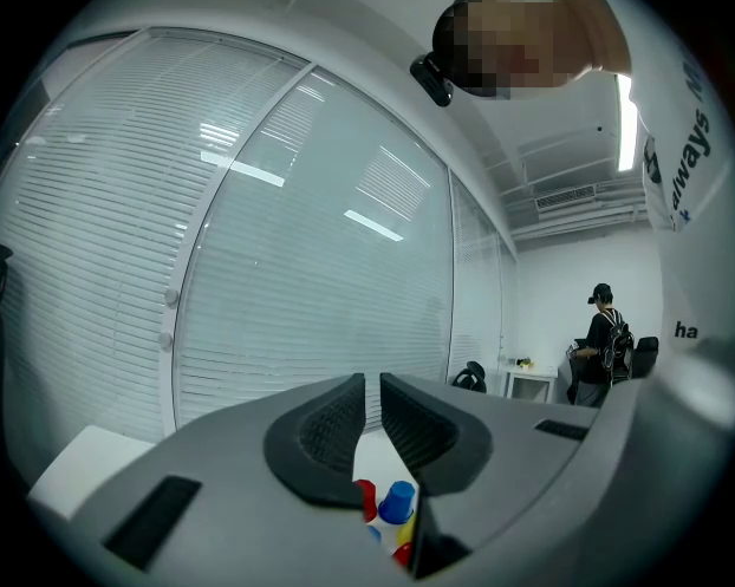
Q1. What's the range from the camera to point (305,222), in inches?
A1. 19.1in

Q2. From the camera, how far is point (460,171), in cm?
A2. 116.7cm

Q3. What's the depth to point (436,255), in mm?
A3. 840mm

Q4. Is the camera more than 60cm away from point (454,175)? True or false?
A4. true

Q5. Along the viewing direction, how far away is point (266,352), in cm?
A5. 40.8cm

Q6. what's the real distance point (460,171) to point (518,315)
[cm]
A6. 207.8cm

